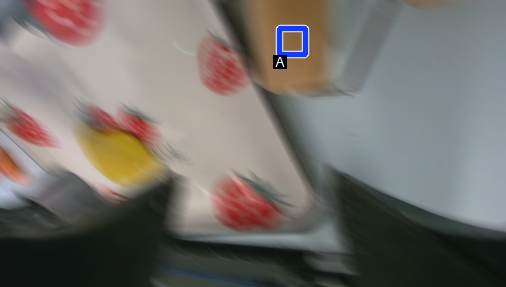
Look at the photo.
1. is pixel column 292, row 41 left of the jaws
no
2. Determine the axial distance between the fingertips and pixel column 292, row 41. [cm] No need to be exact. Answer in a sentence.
Pixel column 292, row 41 is 3 cm ahead.
